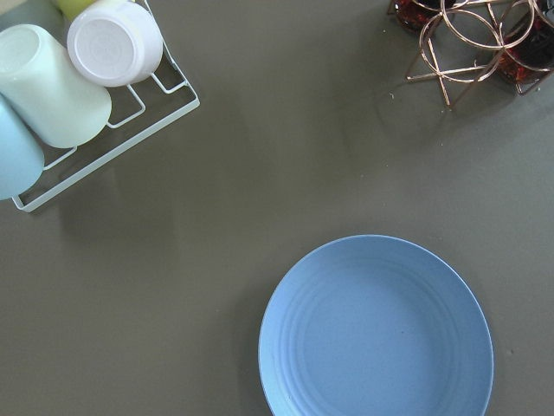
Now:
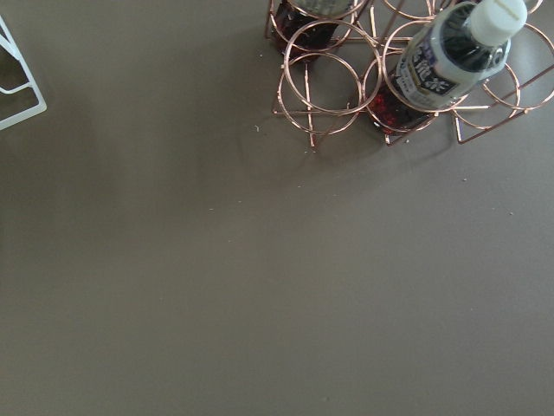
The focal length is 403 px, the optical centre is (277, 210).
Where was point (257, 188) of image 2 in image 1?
[402, 150]
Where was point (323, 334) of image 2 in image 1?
[494, 284]
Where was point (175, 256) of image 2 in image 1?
[335, 221]
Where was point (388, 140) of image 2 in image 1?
[520, 90]
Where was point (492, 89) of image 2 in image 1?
out of view
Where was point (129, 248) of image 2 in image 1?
[292, 218]
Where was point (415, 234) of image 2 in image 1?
out of view
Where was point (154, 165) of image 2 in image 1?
[303, 141]
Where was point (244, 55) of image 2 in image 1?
[368, 33]
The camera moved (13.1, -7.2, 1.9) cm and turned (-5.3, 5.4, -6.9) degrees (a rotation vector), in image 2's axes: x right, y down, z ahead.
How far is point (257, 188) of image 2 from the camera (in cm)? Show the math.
In image 1: (402, 150)
Lens distortion: small
Without the rotation = (402, 150) rotated by (5.3, -5.4, 6.9) degrees = (372, 127)
Parallax in x = 372 − 257 = 115 px
Pixels from centre = 372 − 277 = 95 px
Depth = (focal length × move right − pixels from centre × move ahead) ÷ parallax = (403 × 13.1 − 95 × 1.9) ÷ 115 = (5279.3 − 180.5) ÷ 115 = 5098.8 ÷ 115 = 44.3 cm
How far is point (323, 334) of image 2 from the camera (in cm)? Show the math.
In image 1: (494, 284)
Lens distortion: small
Without the rotation = (494, 284) rotated by (5.3, -5.4, 6.9) degrees = (437, 265)
Parallax in x = 437 − 323 = 114 px
Pixels from centre = 437 − 277 = 160 px
Depth = (focal length × move right − pixels from centre × move ahead) ÷ parallax = (403 × 13.1 − 160 × 1.9) ÷ 114 = (5279.3 − 304) ÷ 114 = 4975.3 ÷ 114 = 43.6 cm
